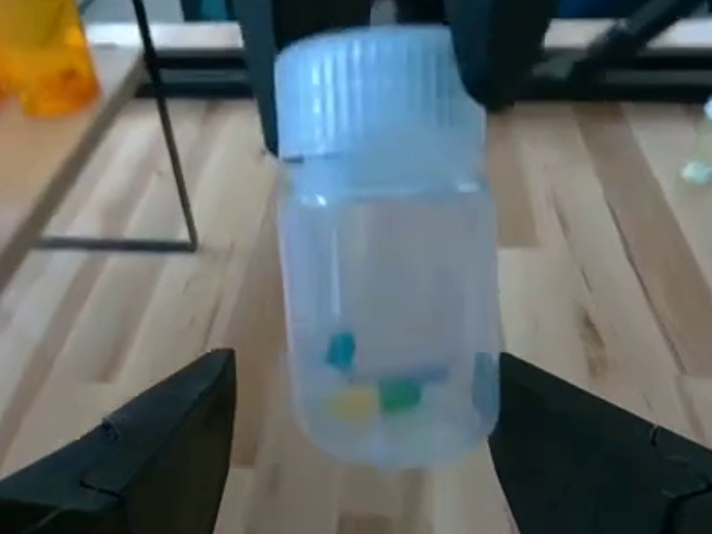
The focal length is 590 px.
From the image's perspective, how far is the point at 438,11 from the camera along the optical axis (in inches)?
20.10

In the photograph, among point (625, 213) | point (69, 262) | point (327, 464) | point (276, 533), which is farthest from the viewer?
point (625, 213)

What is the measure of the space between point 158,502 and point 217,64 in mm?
592

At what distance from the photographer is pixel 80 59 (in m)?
0.261

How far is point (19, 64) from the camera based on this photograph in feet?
0.817

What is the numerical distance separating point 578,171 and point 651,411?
219 mm

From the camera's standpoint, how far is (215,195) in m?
0.457

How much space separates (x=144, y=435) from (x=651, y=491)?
5.7cm

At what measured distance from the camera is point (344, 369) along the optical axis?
94 mm

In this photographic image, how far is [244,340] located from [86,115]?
0.156 m

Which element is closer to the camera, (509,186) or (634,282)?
(634,282)

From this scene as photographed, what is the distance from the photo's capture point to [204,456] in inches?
3.12

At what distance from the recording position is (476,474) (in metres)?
0.290

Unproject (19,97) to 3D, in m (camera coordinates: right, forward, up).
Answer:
(-0.156, 0.261, 0.078)

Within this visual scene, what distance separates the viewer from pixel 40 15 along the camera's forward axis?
0.238 meters

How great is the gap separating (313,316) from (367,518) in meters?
0.210

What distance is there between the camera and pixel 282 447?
30.0cm

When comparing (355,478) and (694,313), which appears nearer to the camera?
(355,478)

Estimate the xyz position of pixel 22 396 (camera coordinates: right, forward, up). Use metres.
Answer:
(-0.191, 0.322, -0.074)

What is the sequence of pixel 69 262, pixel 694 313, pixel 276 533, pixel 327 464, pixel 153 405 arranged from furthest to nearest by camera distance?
pixel 69 262 > pixel 694 313 > pixel 327 464 > pixel 276 533 > pixel 153 405

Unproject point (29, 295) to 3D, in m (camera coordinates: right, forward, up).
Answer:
(-0.220, 0.381, -0.019)

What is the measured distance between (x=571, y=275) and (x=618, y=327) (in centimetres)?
4.7

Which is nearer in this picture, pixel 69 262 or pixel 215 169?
pixel 69 262
